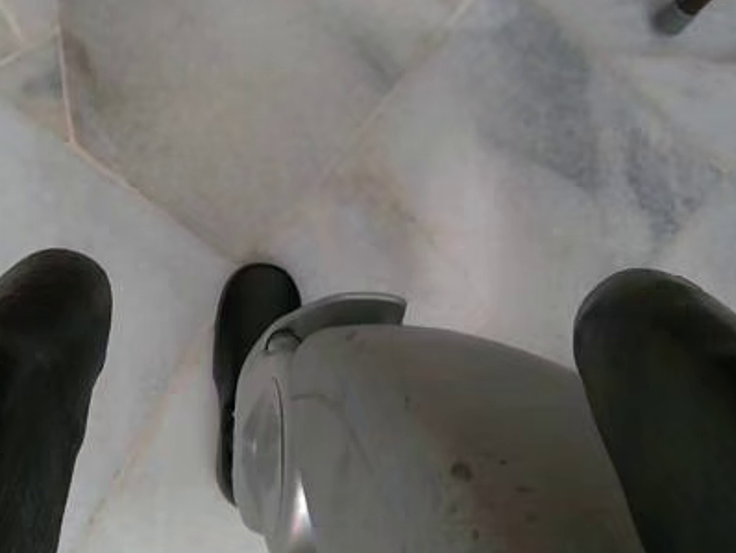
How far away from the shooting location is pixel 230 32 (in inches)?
23.88

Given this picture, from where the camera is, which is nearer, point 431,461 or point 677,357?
point 677,357

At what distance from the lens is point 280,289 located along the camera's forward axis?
60.2cm

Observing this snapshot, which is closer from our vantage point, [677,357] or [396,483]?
[677,357]

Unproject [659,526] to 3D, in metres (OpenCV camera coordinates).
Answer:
(0.030, 0.026, 0.081)

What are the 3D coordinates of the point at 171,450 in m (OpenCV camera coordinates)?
(-0.160, 0.141, 0.599)

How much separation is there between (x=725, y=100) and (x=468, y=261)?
272mm

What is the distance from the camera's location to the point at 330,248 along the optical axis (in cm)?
62.6

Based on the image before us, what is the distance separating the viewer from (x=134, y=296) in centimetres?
59.4

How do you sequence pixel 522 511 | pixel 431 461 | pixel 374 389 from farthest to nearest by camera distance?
pixel 374 389 > pixel 431 461 > pixel 522 511

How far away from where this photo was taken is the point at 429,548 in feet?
0.374

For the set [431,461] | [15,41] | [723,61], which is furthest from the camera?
[723,61]

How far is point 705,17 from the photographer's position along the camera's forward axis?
0.688 m

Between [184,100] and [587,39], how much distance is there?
34.8 cm

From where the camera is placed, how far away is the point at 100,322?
9.6 cm

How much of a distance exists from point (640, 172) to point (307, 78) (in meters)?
0.300

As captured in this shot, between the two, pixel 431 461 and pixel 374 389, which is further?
pixel 374 389

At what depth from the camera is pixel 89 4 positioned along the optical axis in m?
0.584

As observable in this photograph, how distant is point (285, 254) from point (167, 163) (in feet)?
0.396

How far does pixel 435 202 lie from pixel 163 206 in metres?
0.226

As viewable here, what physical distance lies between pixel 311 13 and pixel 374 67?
0.068 meters

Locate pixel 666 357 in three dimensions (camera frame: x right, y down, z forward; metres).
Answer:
(0.032, 0.009, 0.085)

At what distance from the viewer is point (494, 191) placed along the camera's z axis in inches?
25.76
